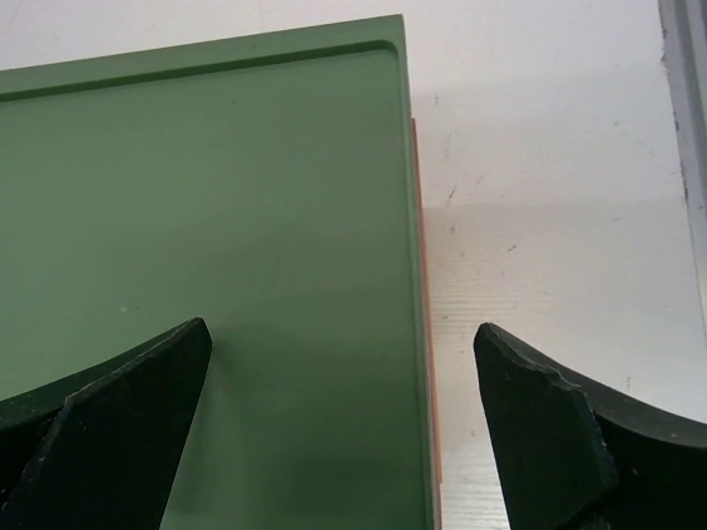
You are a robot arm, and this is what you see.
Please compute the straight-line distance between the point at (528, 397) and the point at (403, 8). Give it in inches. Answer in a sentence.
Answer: Measured point to point, the point at (528, 397) and the point at (403, 8) are 15.3 inches apart.
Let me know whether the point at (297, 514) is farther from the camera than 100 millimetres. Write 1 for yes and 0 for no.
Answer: 1
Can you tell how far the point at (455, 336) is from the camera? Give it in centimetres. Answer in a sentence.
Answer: The distance from the camera to the point at (455, 336) is 35.5 centimetres.
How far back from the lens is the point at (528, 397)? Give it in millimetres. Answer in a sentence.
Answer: In camera coordinates, the point at (528, 397) has a depth of 104 millimetres.
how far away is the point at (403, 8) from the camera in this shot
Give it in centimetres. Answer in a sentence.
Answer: The camera is separated from the point at (403, 8) by 40.8 centimetres.
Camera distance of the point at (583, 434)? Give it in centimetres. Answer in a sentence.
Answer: The depth of the point at (583, 434) is 7.8 centimetres.
